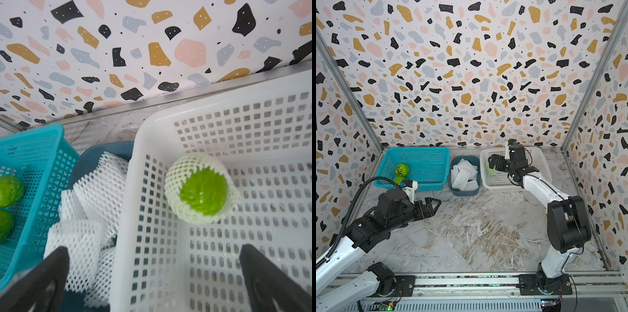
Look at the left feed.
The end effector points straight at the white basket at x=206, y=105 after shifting 5.8 cm right and 4.4 cm up.
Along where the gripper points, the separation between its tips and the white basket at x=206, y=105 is 14.6 cm.
